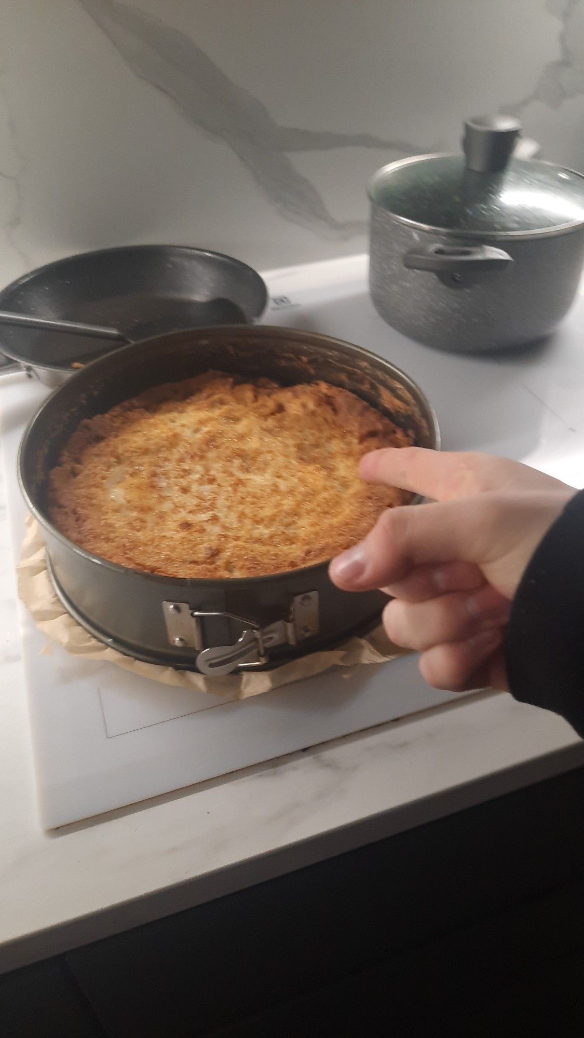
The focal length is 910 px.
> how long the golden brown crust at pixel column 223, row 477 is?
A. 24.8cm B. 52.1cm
A.
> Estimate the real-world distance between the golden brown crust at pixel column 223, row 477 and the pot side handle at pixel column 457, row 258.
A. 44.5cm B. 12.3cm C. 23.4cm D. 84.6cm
C.
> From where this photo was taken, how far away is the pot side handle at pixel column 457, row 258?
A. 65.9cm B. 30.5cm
A.
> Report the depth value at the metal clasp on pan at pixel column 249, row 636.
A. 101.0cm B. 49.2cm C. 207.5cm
B.
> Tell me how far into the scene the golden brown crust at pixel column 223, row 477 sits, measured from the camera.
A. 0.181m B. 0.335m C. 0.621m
C.
